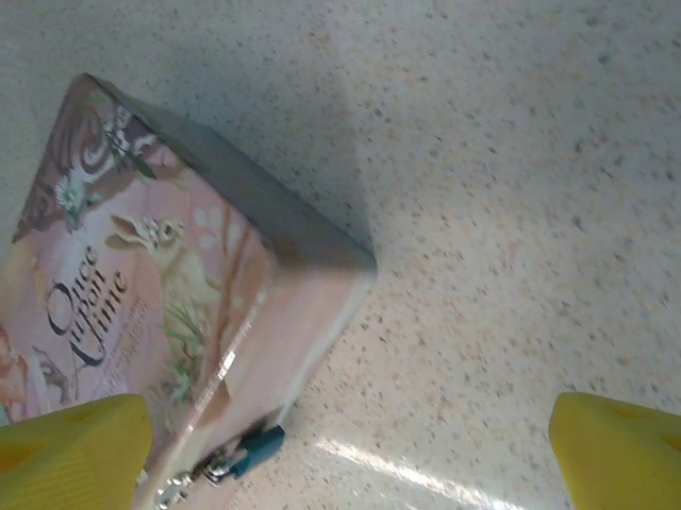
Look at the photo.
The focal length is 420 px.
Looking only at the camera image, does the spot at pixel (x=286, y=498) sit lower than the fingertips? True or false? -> True.
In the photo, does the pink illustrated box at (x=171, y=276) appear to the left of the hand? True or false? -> True.
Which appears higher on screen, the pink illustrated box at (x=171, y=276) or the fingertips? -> The pink illustrated box at (x=171, y=276).
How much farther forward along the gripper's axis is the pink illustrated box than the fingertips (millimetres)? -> Roughly 82 mm.
